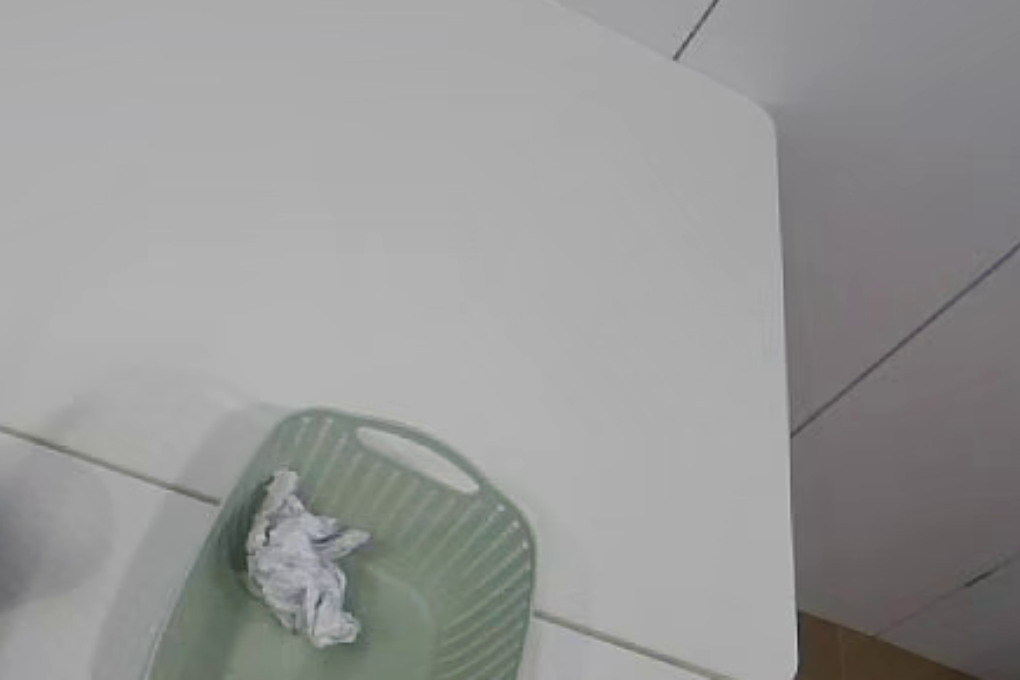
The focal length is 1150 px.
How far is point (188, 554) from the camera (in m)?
0.596
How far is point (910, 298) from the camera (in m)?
1.205
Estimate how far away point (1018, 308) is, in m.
1.191
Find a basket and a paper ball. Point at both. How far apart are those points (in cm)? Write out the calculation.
Basket: pixel (343, 648), depth ≈ 60.4 cm
Paper ball: pixel (303, 563), depth ≈ 55.8 cm
Difference across the image ≈ 4.9 cm
Depth difference = 60.4 − 55.8 = 4.6 cm
Distance = √(difference across the image² + depth difference²) = √(4.9² + 4.6²) = 6.7 cm
